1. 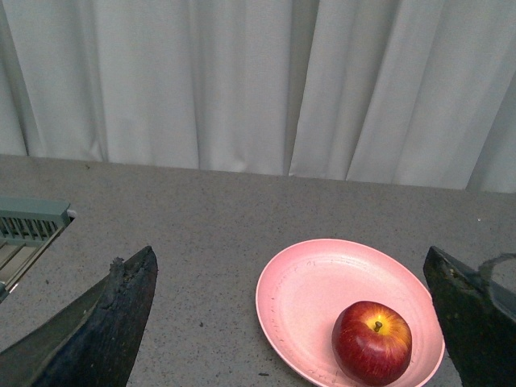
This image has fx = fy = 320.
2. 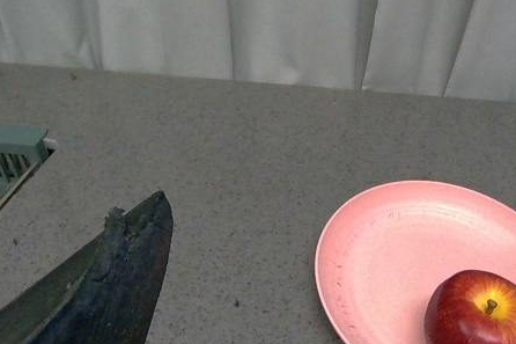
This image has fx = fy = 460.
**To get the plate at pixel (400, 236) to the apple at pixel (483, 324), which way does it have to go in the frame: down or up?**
down

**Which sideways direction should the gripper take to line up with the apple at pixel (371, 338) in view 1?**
right

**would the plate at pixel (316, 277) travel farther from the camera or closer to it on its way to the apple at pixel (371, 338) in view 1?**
closer

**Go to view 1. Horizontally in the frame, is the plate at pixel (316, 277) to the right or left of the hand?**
right

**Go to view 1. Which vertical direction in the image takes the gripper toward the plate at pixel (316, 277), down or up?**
down

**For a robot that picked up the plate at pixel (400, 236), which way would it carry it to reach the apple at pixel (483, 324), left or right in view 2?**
right

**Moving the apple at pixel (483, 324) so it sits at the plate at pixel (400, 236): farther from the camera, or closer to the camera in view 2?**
farther

